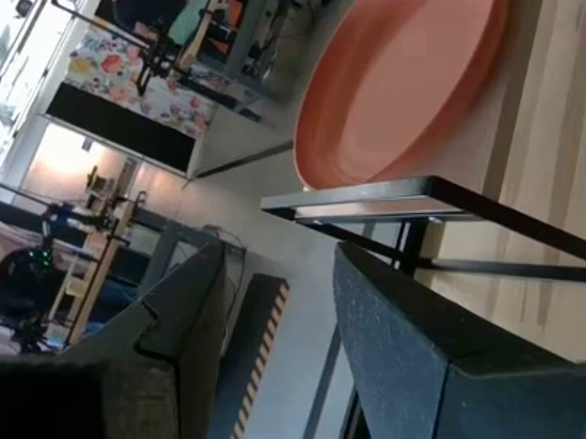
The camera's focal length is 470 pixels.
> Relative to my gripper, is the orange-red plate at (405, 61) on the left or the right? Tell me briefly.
Horizontally, the orange-red plate at (405, 61) is offset from the gripper to the right.
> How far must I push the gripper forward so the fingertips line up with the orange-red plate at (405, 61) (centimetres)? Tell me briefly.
The approach-axis offset between the TCP and the orange-red plate at (405, 61) is 26.7 cm.
